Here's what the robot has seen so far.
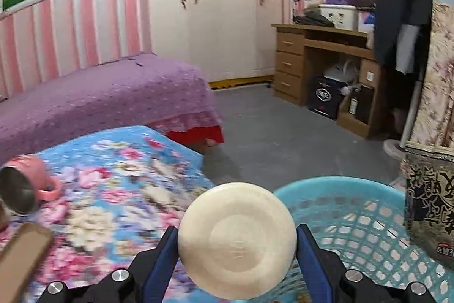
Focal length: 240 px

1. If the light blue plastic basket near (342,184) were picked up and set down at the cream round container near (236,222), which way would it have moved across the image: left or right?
left
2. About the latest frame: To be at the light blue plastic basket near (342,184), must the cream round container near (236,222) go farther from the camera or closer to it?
farther
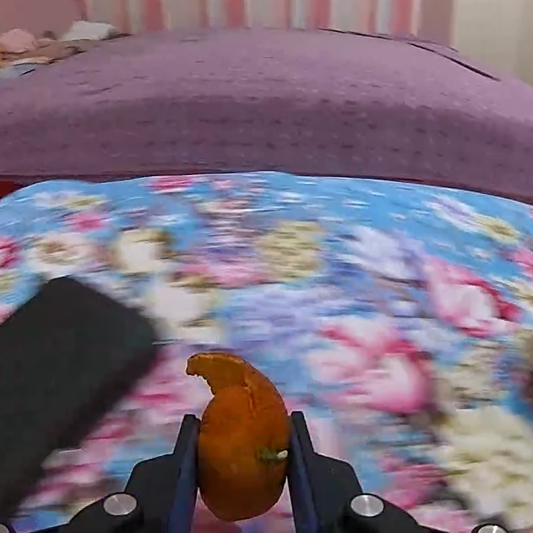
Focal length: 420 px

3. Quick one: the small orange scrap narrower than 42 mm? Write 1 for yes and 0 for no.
1
